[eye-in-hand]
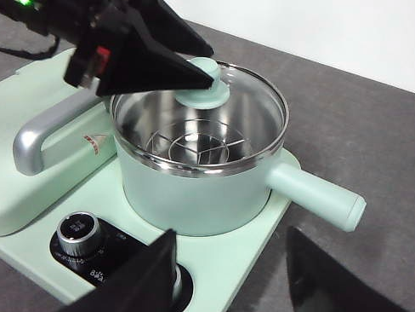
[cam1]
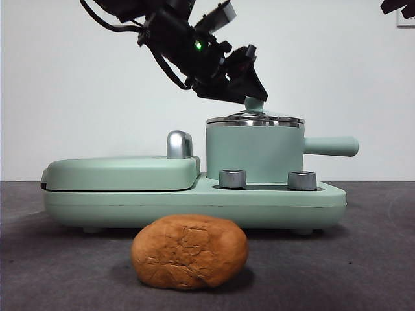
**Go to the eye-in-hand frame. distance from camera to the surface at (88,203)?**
14.8 inches

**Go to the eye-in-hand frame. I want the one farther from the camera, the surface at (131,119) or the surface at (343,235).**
the surface at (343,235)

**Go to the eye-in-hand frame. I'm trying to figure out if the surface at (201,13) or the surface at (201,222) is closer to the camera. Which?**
the surface at (201,222)

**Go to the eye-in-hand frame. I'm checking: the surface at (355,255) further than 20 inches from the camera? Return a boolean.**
false

